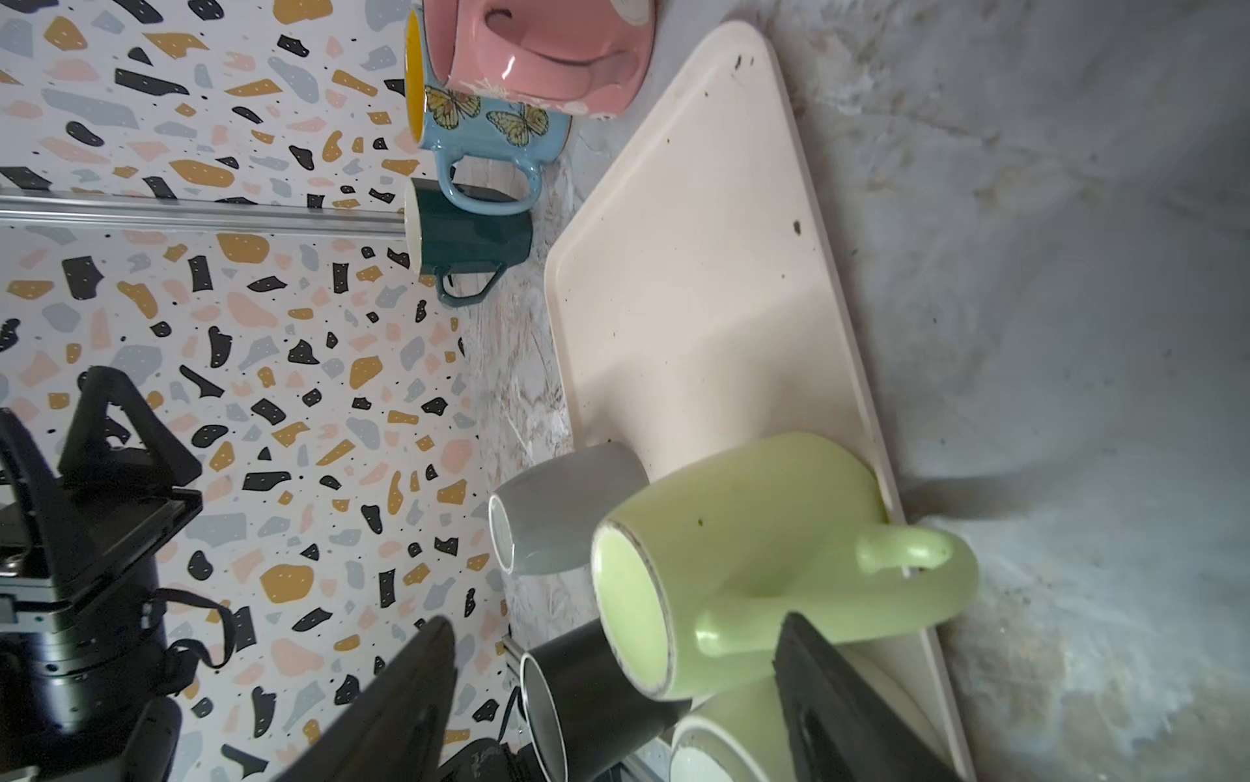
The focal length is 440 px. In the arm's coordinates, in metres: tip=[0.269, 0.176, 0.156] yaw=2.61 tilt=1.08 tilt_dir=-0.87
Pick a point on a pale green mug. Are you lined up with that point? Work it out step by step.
Pale green mug: pixel (757, 535)
Going straight down, the gripper lands at: (937, 497)
Gap right in the picture ≈ -0.022 m
Gap up in the picture ≈ -0.006 m
Picture right, in the arm's axes = (cos(yaw), sin(yaw)) = (cos(2.61), sin(2.61)) = (-0.862, 0.507)
Picture up, in the arm's axes = (-sin(yaw), cos(yaw)) = (-0.507, -0.862)
Move = gap right · picture right + gap up · picture up = -0.022 · (-0.862, 0.507) + (-0.006) · (-0.507, -0.862) = (0.022, -0.006) m
Target = tip + move = (0.269, 0.176) + (0.022, -0.006) = (0.291, 0.170) m
Length of the move = √(0.022² + (-0.006)²) = 0.023 m
Lined up (within 0.02 m)? 0.023 ≥ 0.02, so no
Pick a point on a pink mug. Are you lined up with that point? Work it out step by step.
Pink mug: pixel (575, 72)
Going straight down, the gripper lands at: (937, 497)
Gap right in the picture ≈ -0.140 m
Gap up in the picture ≈ 0.172 m
Picture right, in the arm's axes = (cos(yaw), sin(yaw)) = (cos(2.61), sin(2.61)) = (-0.862, 0.507)
Picture up, in the arm's axes = (-sin(yaw), cos(yaw)) = (-0.507, -0.862)
Move = gap right · picture right + gap up · picture up = -0.140 · (-0.862, 0.507) + 0.172 · (-0.507, -0.862) = (0.033, -0.219) m
Target = tip + move = (0.269, 0.176) + (0.033, -0.219) = (0.302, -0.043) m
Length of the move = √(0.033² + (-0.219)²) = 0.221 m
Lined up (within 0.02 m)? 0.221 ≥ 0.02, so no
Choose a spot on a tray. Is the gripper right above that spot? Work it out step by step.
Tray: pixel (709, 354)
Going straight down, the gripper lands at: (937, 497)
Gap right in the picture ≈ -0.117 m
Gap up in the picture ≈ 0.040 m
Picture right, in the arm's axes = (cos(yaw), sin(yaw)) = (cos(2.61), sin(2.61)) = (-0.862, 0.507)
Picture up, in the arm's axes = (-sin(yaw), cos(yaw)) = (-0.507, -0.862)
Move = gap right · picture right + gap up · picture up = -0.117 · (-0.862, 0.507) + 0.040 · (-0.507, -0.862) = (0.081, -0.094) m
Target = tip + move = (0.269, 0.176) + (0.081, -0.094) = (0.350, 0.082) m
Length of the move = √(0.081² + (-0.094)²) = 0.124 m
Lined up (within 0.02 m)? 0.124 ≥ 0.02, so no
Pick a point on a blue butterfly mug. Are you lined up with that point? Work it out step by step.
Blue butterfly mug: pixel (462, 126)
Going straight down, the gripper lands at: (937, 497)
Gap right in the picture ≈ -0.286 m
Gap up in the picture ≈ 0.189 m
Picture right, in the arm's axes = (cos(yaw), sin(yaw)) = (cos(2.61), sin(2.61)) = (-0.862, 0.507)
Picture up, in the arm's axes = (-sin(yaw), cos(yaw)) = (-0.507, -0.862)
Move = gap right · picture right + gap up · picture up = -0.286 · (-0.862, 0.507) + 0.189 · (-0.507, -0.862) = (0.151, -0.308) m
Target = tip + move = (0.269, 0.176) + (0.151, -0.308) = (0.420, -0.132) m
Length of the move = √(0.151² + (-0.308)²) = 0.343 m
Lined up (within 0.02 m)? 0.343 ≥ 0.02, so no
